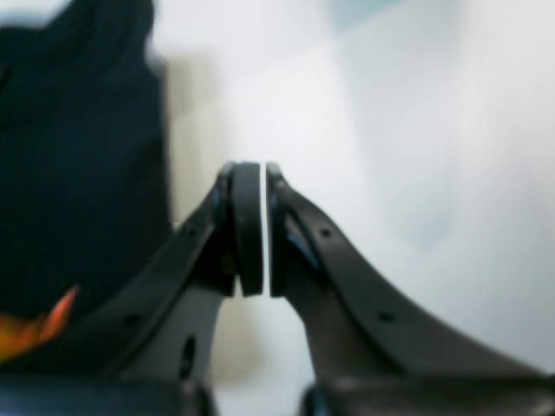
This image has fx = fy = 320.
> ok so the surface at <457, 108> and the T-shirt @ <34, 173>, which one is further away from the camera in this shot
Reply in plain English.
Out of the surface at <457, 108> and the T-shirt @ <34, 173>, the one further from the camera is the surface at <457, 108>.
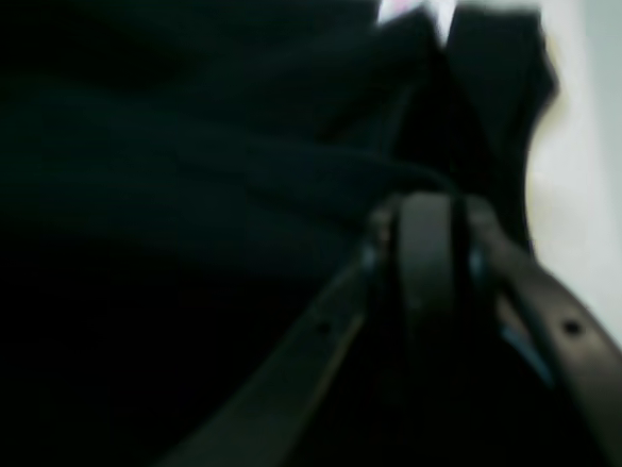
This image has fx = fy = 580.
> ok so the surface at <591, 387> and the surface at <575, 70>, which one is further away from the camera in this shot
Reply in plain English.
Out of the surface at <591, 387> and the surface at <575, 70>, the one further from the camera is the surface at <575, 70>.
